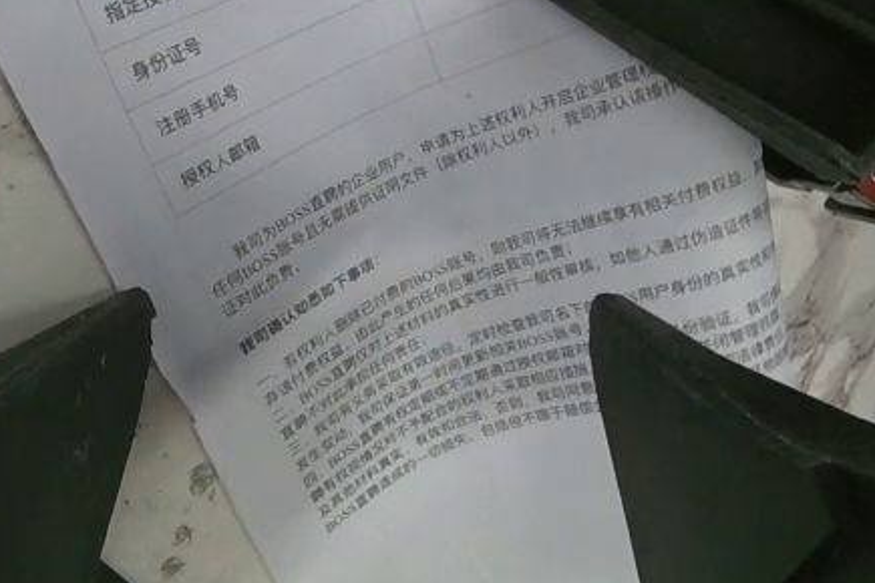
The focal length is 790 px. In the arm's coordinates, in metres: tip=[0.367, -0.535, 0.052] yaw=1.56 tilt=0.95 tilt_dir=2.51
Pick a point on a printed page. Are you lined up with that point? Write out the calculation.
Printed page: at (371, 171)
Going straight down, the gripper lands at: (287, 283)
Gap right in the picture ≈ 0.022 m
Gap up in the picture ≈ 0.022 m
Picture right, in the arm's axes = (cos(yaw), sin(yaw)) = (cos(1.56), sin(1.56)) = (0.011, 1.000)
Picture up, in the arm's axes = (-sin(yaw), cos(yaw)) = (-1.000, 0.011)
Move = gap right * picture right + gap up * picture up = 0.022 * (0.011, 1.000) + 0.022 * (-1.000, 0.011) = (-0.022, 0.022) m
New position = tip + move = (0.367, -0.535) + (-0.022, 0.022) = (0.345, -0.513) m
Distance to move = sqrt((-0.022)^2 + 0.022^2) = 0.031 m
Lined up (within 0.02 m)? 0.031 >= 0.02, so no
